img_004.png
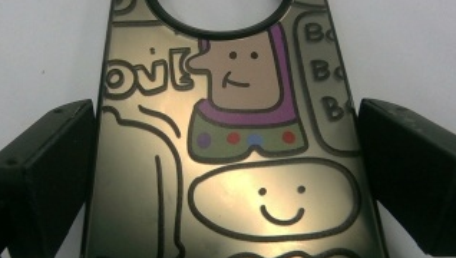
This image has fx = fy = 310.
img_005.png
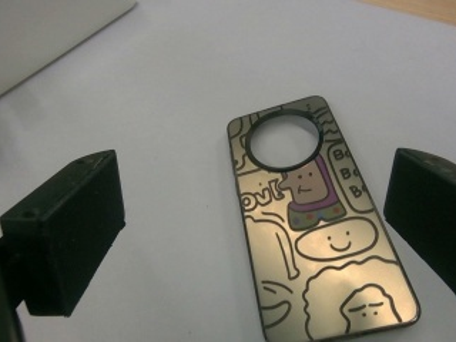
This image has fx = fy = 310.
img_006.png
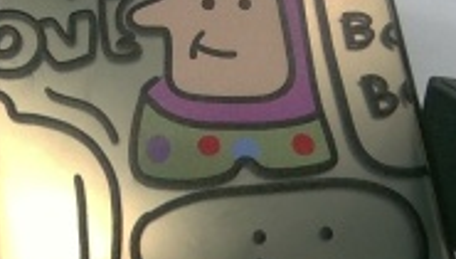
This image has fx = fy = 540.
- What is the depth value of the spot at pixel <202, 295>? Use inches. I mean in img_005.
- 7.4 inches
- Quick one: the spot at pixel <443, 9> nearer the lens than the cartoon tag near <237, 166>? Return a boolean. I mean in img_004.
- False
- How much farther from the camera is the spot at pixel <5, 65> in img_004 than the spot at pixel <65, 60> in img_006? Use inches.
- 0.9 inches
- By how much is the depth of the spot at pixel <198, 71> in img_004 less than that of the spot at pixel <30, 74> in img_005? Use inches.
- 11.8 inches
